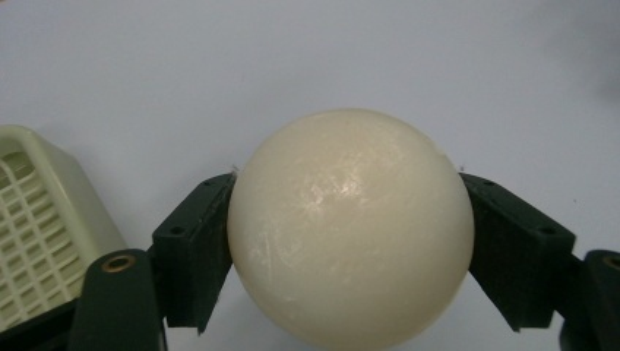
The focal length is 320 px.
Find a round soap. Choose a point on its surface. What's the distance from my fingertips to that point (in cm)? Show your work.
Where the fingertips would meet: pixel (337, 196), depth ≈ 11.4 cm
Round soap: pixel (351, 220), depth ≈ 7.2 cm
Forward = object depth - fingertip depth = 7.2 - 11.4 = -4.2 cm
Right of the fingertips ≈ 0.0 cm
Down from the fingertips ≈ 0.3 cm
Distance = sqrt(forward^2 + right^2 + down^2) = sqrt((-4.2)^2 + 0.0^2 + 0.3^2) = 4.2 cm
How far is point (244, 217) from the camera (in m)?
0.079
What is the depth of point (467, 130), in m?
0.205
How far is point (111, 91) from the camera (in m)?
0.222
